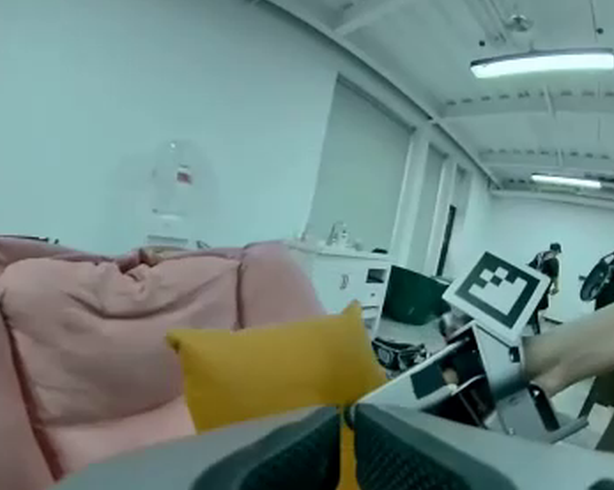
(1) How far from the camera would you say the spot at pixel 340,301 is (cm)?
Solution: 220.4 centimeters
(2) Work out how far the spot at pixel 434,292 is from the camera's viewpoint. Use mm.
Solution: 2822 millimeters
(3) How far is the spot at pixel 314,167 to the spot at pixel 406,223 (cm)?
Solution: 166.1 centimeters
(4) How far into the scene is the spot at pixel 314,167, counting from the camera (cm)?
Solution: 242.7 centimeters
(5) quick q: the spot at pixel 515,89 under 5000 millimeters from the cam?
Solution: Yes
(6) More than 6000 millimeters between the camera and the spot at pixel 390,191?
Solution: No
